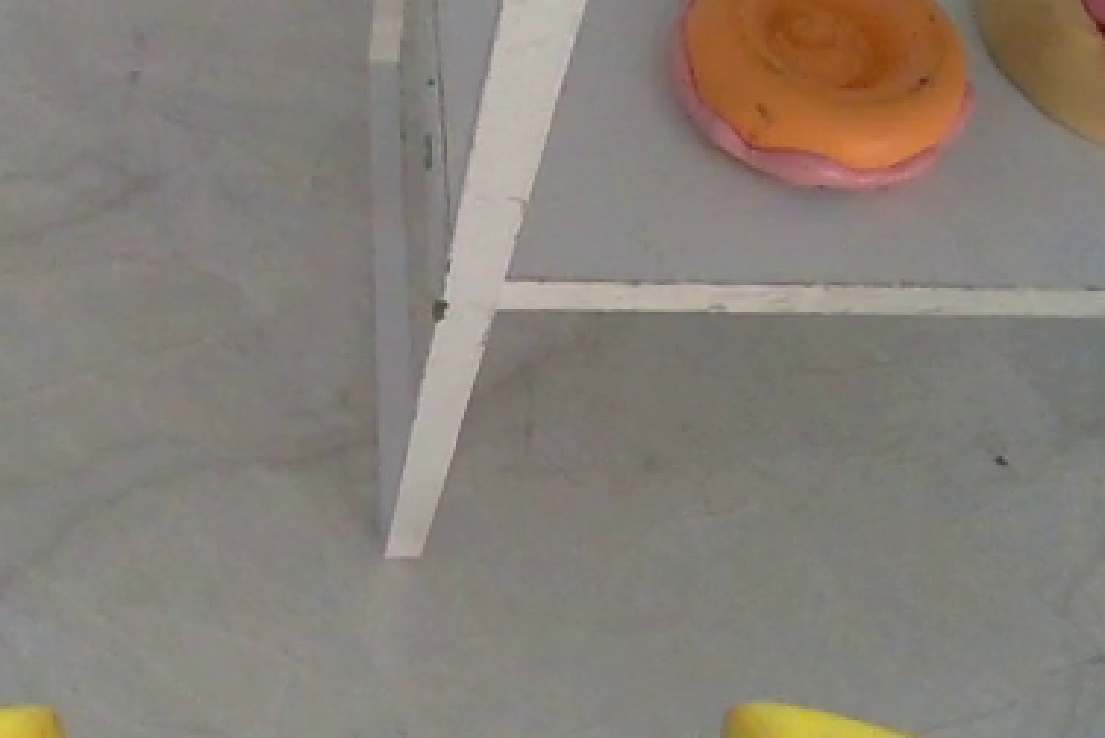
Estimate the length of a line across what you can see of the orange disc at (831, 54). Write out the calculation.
Actual size ≈ 5.7 cm
Edges: (682, 24), (964, 82)
Size in the image = √((964 − 682)² + (82 − 24)²) = 288 px
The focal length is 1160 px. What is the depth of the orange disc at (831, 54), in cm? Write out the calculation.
Depth = focal length × actual size ÷ size in the image = 1160 × 5.7 ÷ 288 = 23.0 cm
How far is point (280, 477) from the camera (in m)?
0.370
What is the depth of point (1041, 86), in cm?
24.7
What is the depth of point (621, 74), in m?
0.246
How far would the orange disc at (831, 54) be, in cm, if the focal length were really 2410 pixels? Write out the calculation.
Depth = focal length × actual size ÷ size in the image = 2410 × 5.7 ÷ 288 = 47.7 cm
